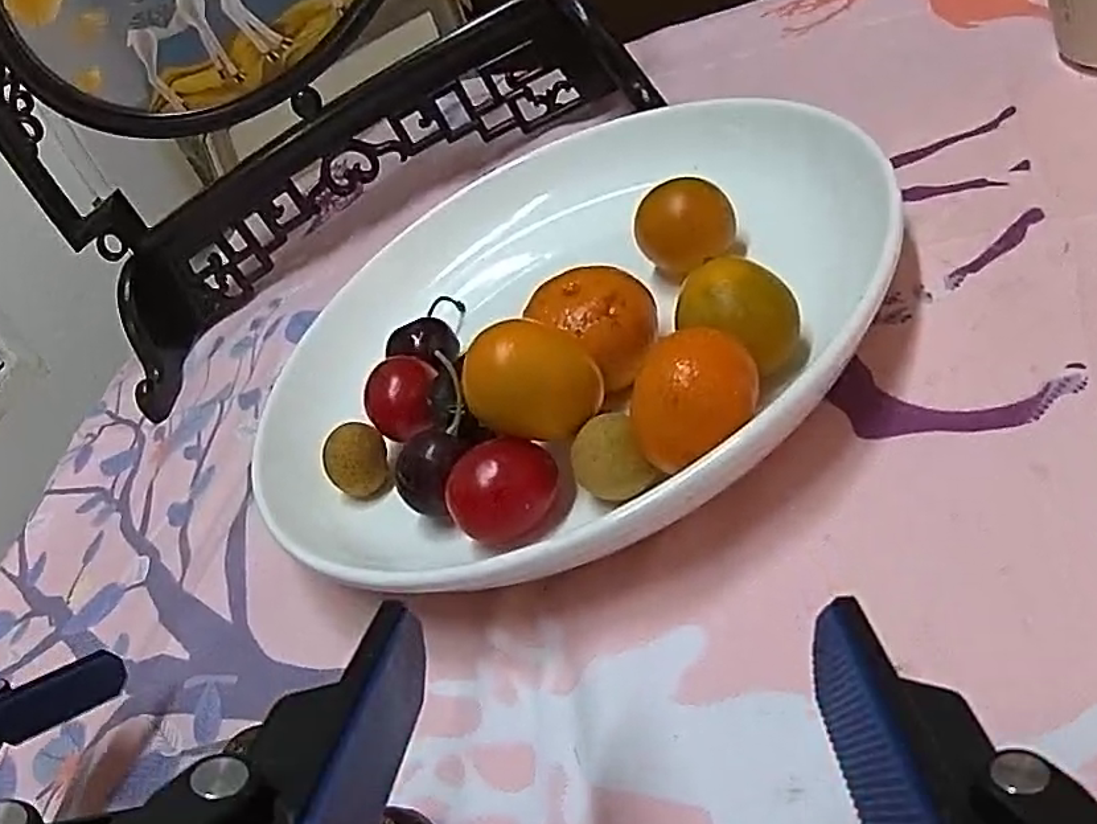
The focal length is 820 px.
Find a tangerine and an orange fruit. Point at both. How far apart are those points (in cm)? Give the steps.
Tangerine: pixel (683, 217), depth ≈ 28.2 cm
Orange fruit: pixel (698, 385), depth ≈ 19.8 cm
Offset across the image ≈ 6.2 cm
Depth offset = 28.2 - 19.8 = 8.4 cm
Total distance = √(offset across the image² + depth offset²) = √(6.2² + 8.4²) = 10.4 cm
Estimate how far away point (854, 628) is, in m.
0.108
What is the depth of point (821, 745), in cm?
16.2
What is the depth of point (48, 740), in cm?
28.3
